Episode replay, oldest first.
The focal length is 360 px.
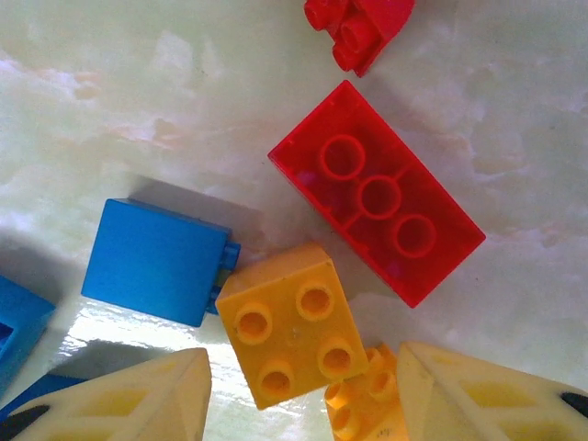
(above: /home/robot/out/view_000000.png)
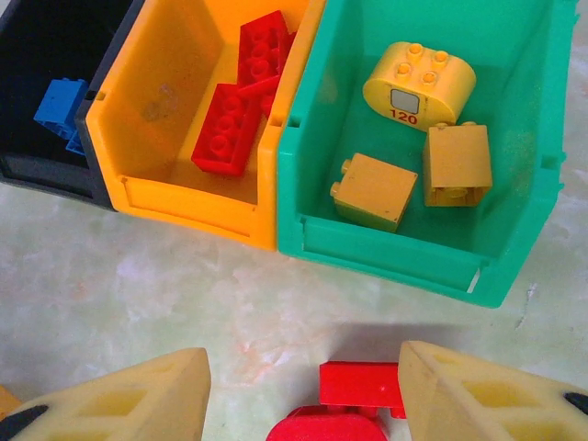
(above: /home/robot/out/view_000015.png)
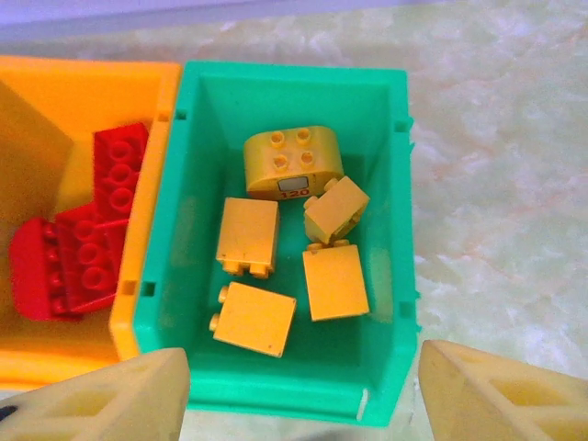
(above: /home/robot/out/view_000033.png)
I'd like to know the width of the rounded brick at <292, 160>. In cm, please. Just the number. 5.9
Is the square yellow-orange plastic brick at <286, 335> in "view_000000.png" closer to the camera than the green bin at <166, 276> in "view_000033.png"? yes
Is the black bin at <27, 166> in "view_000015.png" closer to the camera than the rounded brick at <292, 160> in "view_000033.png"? no
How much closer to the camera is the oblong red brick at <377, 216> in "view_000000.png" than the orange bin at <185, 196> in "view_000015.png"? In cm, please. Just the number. 11.1
